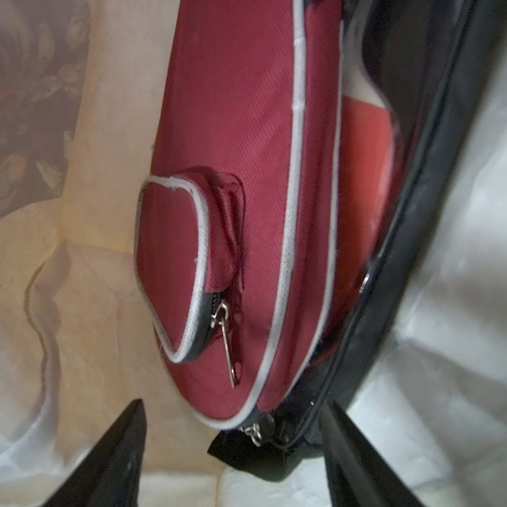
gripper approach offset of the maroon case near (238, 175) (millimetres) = 52
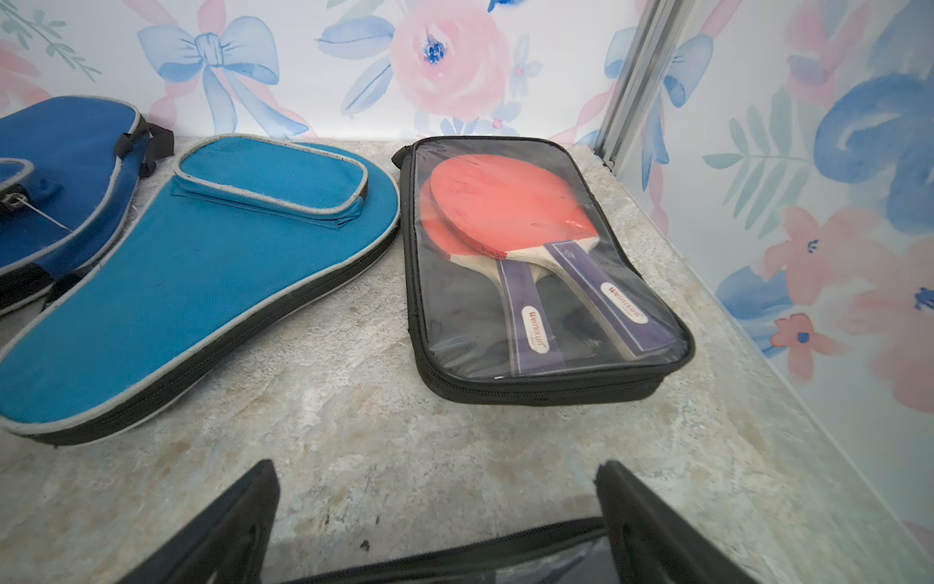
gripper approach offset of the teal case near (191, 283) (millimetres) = 129
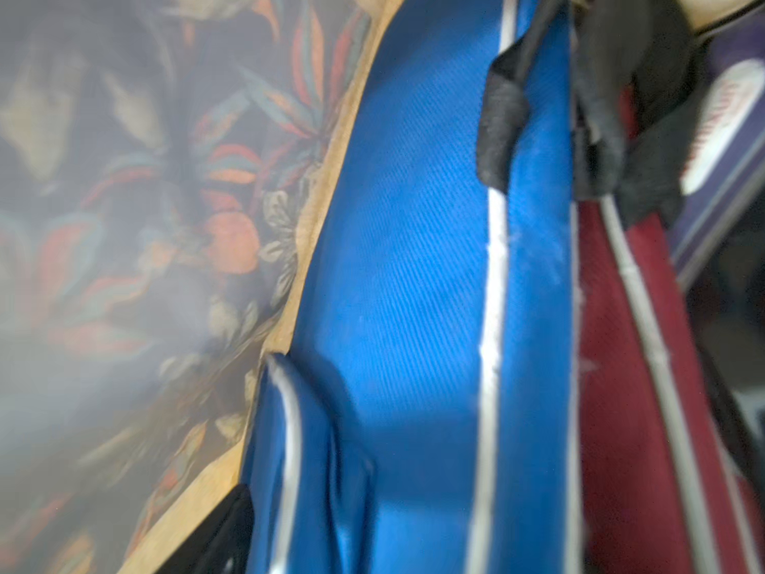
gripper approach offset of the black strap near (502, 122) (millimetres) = 27
